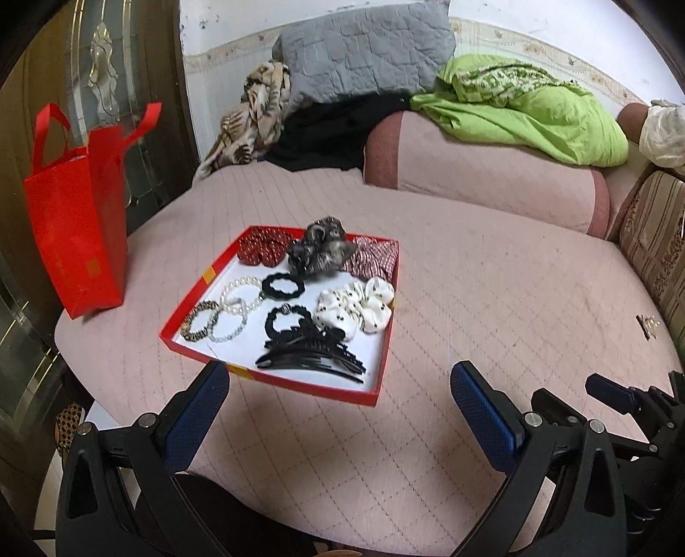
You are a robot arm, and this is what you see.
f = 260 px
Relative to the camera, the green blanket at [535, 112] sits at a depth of 45 cm.
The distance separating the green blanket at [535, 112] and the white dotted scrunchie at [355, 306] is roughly 73 cm.
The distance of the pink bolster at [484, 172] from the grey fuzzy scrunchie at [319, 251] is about 52 cm.
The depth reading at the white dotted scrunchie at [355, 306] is 30 cm.
